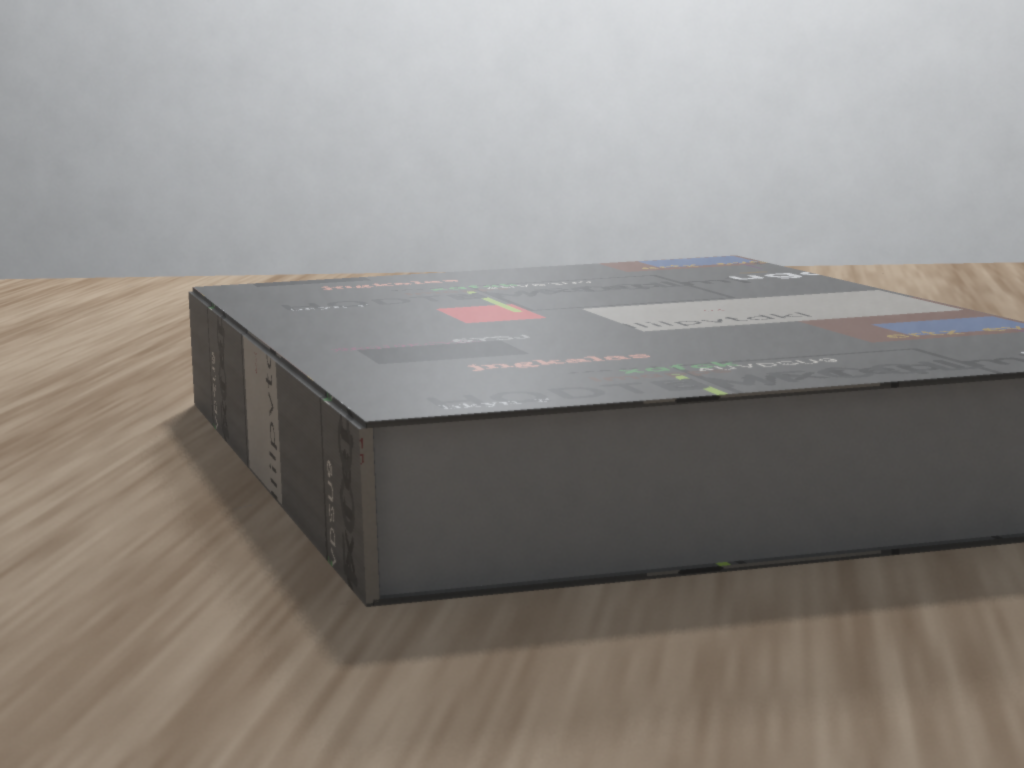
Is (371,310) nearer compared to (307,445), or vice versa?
(307,445)

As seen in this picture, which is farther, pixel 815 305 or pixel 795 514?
pixel 815 305

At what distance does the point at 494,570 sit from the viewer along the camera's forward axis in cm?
31.9

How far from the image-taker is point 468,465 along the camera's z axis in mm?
315

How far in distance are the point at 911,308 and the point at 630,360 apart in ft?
0.267

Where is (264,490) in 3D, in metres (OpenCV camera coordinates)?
(-0.045, 0.020, 0.398)

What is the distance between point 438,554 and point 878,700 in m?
0.079

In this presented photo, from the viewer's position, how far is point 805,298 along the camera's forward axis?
0.437 metres

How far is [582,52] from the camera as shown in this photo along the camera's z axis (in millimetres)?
2866

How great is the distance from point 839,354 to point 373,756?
14.1cm

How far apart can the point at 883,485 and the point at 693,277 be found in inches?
6.08

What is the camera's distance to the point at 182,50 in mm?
2978

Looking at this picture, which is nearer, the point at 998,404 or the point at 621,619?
the point at 621,619

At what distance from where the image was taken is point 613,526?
0.323 meters

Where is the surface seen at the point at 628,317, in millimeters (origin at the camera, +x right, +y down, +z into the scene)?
(22, -13, 415)

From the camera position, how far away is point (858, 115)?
9.204ft

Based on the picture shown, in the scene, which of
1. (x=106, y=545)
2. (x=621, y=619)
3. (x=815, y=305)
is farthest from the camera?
(x=815, y=305)

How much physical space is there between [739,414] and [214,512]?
0.104m

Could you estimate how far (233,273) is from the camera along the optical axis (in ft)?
9.889

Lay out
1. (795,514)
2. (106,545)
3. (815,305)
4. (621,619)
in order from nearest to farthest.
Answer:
(621,619) → (795,514) → (106,545) → (815,305)

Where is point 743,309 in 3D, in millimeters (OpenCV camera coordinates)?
(45, -15, 422)

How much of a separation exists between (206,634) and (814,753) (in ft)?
0.314

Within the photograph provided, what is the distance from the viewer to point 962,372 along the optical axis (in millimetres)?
336
